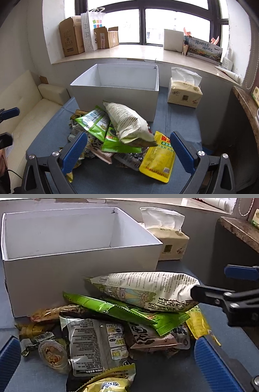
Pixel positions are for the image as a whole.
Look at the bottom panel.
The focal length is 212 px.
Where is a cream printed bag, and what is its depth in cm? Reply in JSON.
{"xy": [147, 290], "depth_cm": 31.2}
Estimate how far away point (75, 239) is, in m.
0.535
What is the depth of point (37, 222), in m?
0.466
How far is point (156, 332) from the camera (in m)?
0.284
